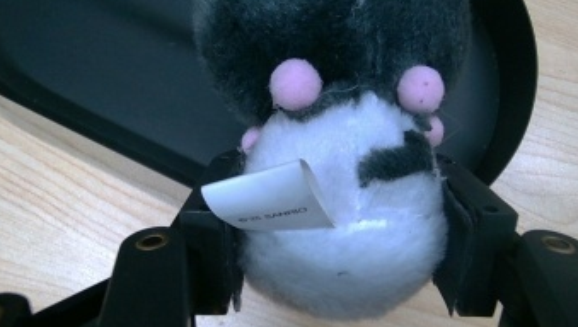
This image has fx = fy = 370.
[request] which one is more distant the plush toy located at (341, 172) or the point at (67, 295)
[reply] the point at (67, 295)
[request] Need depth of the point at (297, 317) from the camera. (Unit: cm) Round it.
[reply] approximately 17 cm
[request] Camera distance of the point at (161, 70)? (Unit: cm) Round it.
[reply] approximately 19 cm
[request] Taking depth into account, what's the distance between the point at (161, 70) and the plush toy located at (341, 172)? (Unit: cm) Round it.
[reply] approximately 15 cm
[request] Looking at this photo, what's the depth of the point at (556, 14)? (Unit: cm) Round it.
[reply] approximately 18 cm
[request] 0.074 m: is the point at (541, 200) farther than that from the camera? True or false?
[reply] true
